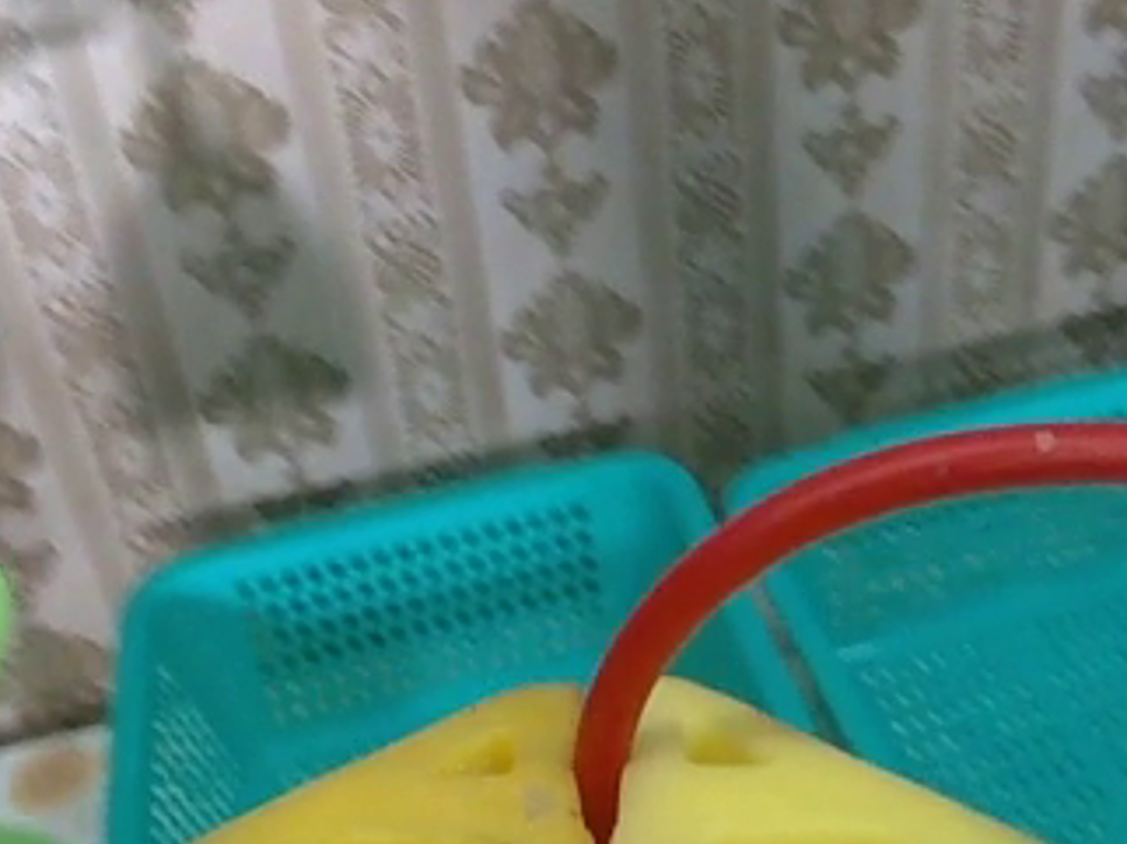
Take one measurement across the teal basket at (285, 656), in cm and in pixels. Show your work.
Physical span ≈ 26.8 cm
Edge pixels: (113, 732), (698, 489)
Apparent span = √((698 − 113)² + (732 − 489)²) = 633 px
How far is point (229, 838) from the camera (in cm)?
7.2
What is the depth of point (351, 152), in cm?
58.2
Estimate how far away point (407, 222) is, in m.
0.60
